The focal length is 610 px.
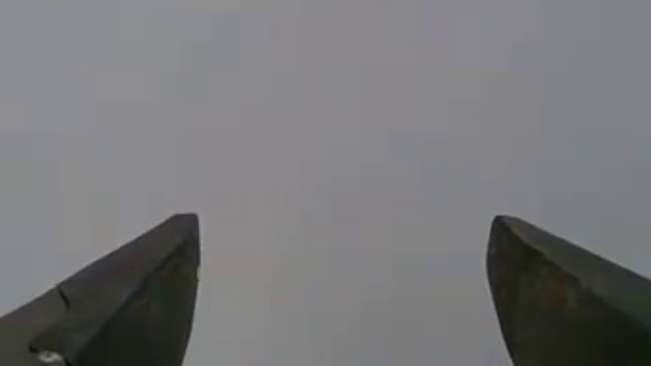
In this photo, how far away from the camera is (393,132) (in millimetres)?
273

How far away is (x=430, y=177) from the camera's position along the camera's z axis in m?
0.266

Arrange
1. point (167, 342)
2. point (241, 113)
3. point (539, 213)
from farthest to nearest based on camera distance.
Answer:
point (241, 113) → point (539, 213) → point (167, 342)

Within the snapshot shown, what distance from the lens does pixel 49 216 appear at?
11.21 inches

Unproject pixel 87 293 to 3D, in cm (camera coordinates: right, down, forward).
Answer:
(-3.0, 1.4, 7.4)

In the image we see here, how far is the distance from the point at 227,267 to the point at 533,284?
0.198 meters

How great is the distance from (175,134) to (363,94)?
0.299ft

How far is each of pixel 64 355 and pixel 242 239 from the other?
210 millimetres

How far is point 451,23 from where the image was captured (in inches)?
11.13

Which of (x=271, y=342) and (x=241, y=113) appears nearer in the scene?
(x=271, y=342)

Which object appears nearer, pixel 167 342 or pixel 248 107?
pixel 167 342

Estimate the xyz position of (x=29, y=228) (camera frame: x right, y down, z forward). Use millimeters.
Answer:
(-144, 22, 285)

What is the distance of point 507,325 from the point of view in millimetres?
93

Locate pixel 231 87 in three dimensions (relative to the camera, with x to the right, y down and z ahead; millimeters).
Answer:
(-46, -46, 289)

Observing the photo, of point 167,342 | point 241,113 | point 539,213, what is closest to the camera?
point 167,342

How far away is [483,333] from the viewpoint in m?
0.249

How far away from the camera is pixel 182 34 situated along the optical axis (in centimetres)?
30.0

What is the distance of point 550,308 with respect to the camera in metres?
0.081

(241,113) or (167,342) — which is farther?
(241,113)

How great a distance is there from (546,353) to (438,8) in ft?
0.752

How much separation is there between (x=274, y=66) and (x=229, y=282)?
103mm

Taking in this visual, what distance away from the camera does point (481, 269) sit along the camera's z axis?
0.101 metres
